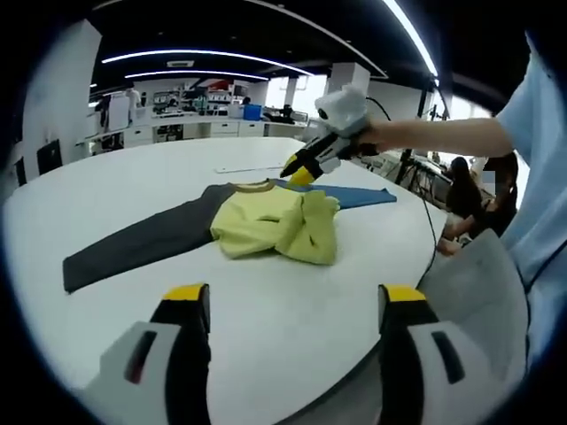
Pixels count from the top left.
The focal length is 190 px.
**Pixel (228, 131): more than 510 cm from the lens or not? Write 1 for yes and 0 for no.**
0

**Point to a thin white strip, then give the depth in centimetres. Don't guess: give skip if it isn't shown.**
(248, 168), 61.0 cm

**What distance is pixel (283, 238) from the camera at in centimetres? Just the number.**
29.3

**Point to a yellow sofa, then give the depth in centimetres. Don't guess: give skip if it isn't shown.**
skip

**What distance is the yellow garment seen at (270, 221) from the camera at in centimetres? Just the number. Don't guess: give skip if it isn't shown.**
32.6

